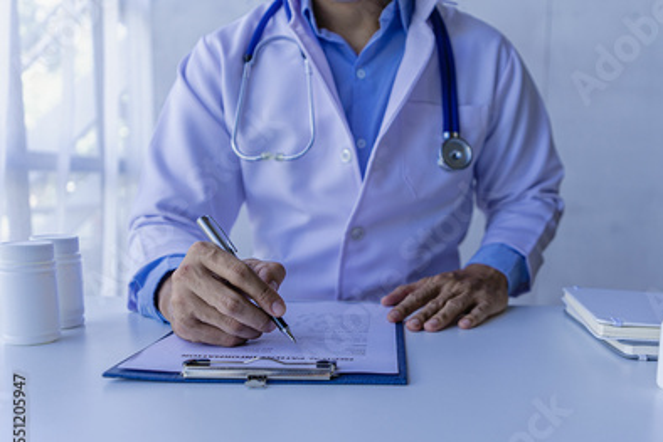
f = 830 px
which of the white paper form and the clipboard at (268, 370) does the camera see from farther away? The white paper form.
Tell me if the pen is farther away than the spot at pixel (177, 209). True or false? False.
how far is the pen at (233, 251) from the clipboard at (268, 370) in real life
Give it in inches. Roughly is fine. 5 inches.
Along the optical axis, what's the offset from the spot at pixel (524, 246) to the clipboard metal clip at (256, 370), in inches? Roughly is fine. -14 inches.
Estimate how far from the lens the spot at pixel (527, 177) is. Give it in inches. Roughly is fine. 41 inches.
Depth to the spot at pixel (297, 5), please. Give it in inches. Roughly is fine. 38 inches.
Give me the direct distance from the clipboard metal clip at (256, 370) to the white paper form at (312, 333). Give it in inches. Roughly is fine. 4 inches.
